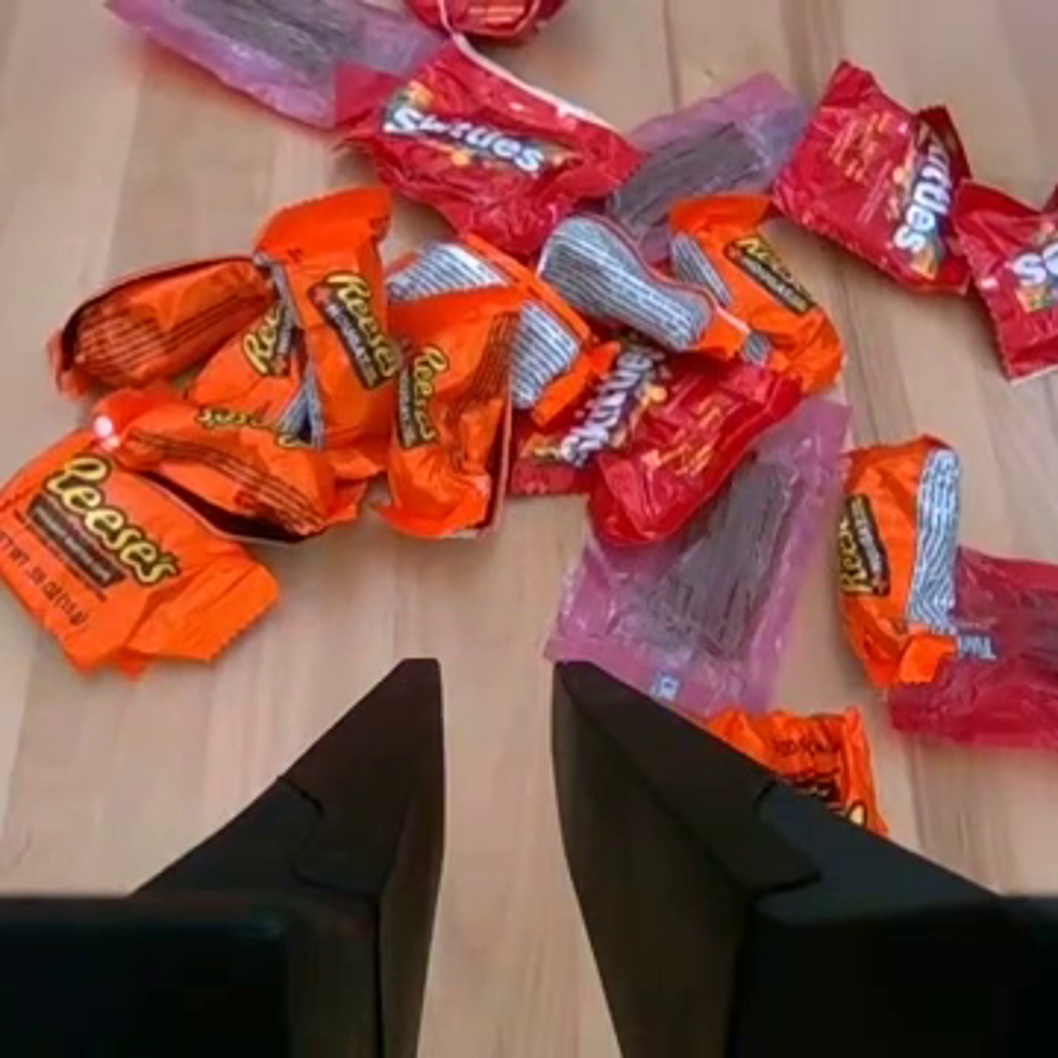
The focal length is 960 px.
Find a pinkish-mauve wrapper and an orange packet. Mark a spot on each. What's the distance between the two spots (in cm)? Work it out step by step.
Pinkish-mauve wrapper: pixel (615, 633), depth ≈ 26.3 cm
Orange packet: pixel (139, 589), depth ≈ 24.1 cm
Difference in the image plane ≈ 12.6 cm
Depth difference = 26.3 − 24.1 = 2.2 cm
Straight-line distance = √(difference in the image plane² + depth difference²) = √(12.6² + 2.2²) = 12.8 cm
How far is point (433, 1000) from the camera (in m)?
0.22
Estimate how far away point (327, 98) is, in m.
0.33
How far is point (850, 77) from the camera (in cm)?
34.3
